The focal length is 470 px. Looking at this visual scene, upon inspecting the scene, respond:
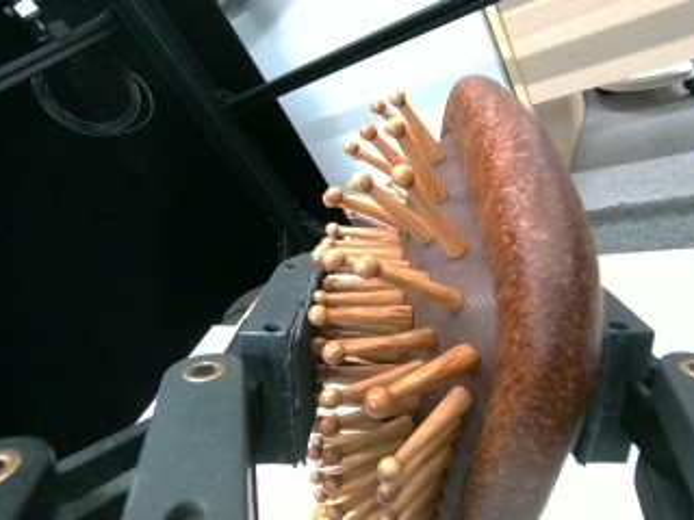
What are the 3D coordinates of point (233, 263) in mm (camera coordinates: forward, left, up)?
(1529, 357, -10)

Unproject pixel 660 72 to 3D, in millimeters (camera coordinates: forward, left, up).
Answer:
(1437, -1013, 608)

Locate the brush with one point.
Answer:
(491, 315)

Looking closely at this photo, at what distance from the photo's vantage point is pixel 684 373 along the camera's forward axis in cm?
6.9

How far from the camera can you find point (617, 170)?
4.468ft

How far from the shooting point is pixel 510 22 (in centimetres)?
112.6

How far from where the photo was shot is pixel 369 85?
1.384 m

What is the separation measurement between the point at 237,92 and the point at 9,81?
49.9 cm

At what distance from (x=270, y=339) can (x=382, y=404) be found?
21 millimetres

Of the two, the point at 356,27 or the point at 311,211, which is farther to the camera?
the point at 311,211

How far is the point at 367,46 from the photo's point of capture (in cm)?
98.6

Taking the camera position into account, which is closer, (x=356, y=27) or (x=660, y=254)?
(x=660, y=254)

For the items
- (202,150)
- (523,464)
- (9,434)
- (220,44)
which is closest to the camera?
(523,464)

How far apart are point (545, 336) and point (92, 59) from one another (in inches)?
57.35

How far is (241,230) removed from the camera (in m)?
1.545

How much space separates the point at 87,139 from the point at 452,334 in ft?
4.473

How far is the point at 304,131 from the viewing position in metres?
1.605

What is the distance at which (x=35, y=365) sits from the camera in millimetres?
1133
